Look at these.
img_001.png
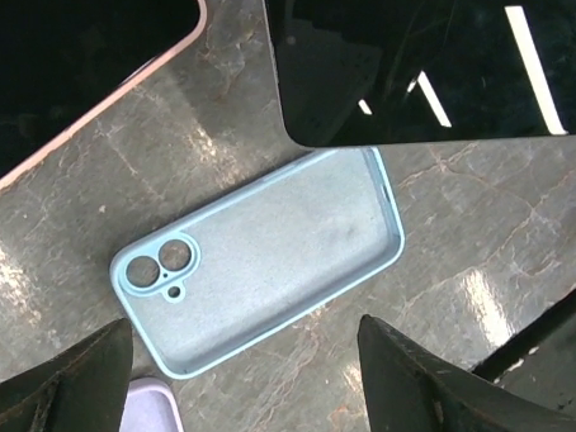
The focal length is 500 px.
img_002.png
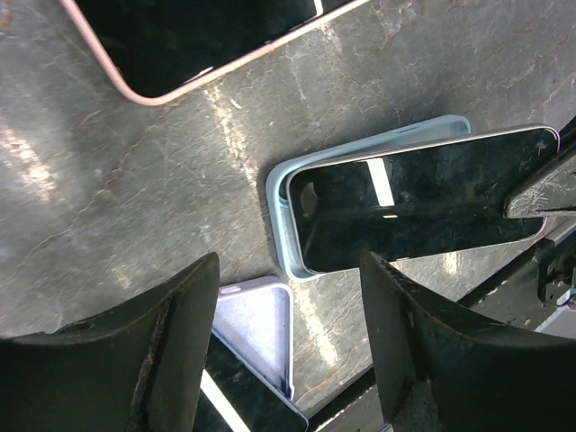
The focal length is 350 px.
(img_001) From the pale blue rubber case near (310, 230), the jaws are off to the left as seen in the photo.
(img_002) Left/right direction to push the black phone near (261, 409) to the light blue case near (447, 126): right.
